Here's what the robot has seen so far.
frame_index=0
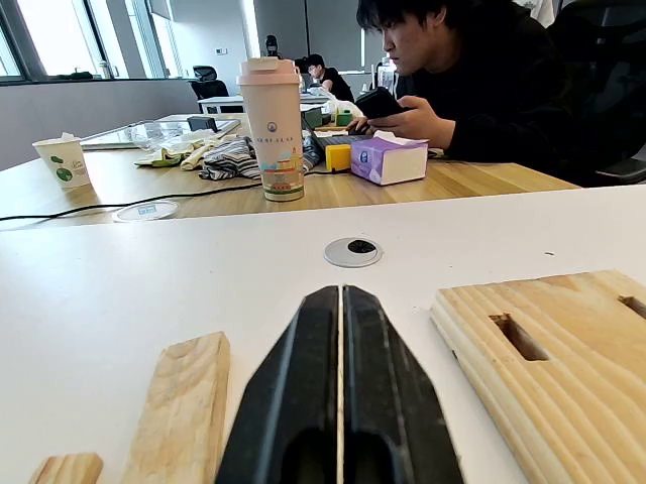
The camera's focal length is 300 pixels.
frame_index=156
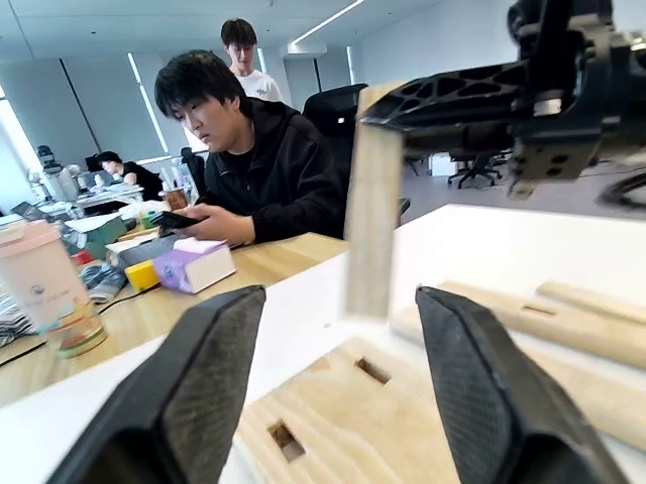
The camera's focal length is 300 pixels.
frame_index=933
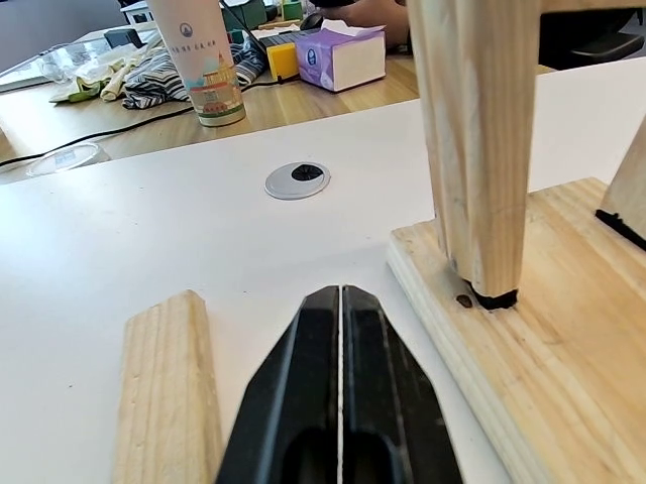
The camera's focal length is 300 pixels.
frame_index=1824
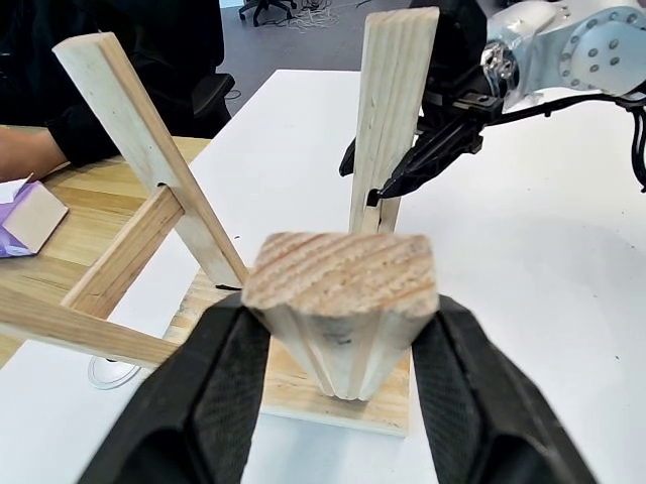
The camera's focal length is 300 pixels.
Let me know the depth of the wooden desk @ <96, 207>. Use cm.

42.5

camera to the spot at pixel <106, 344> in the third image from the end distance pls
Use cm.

44.7

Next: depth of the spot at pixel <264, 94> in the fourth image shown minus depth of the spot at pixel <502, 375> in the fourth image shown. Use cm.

52.3

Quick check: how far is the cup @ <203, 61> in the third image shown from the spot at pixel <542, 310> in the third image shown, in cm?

43.2

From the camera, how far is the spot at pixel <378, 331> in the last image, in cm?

7.8

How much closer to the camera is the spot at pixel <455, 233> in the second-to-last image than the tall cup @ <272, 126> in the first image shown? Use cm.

30.5

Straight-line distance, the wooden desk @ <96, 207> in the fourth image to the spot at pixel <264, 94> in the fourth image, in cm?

35.3

